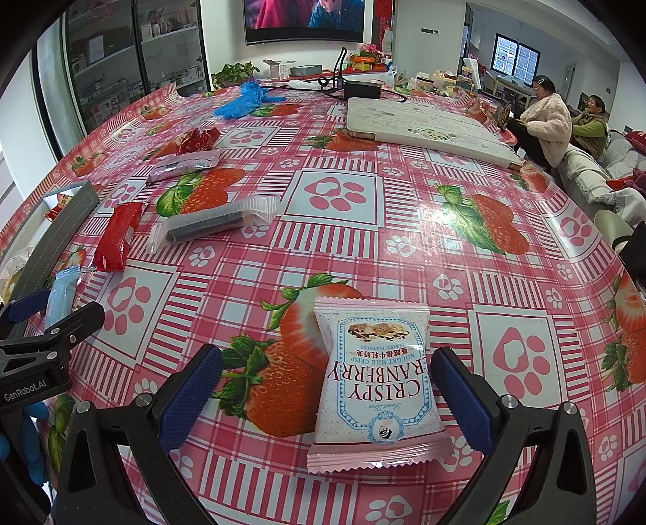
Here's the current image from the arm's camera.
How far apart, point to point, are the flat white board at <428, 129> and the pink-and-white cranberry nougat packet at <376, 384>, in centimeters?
Best guess: 30.8cm.
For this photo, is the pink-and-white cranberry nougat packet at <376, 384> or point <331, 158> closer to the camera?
The nearer one is the pink-and-white cranberry nougat packet at <376, 384>.
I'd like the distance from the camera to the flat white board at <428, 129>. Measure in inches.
Somewhere near 10.2in.
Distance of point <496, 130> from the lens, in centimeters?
Roughly 31.1cm.
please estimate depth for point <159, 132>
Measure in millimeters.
Close to 333mm.
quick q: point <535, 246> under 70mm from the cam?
nope
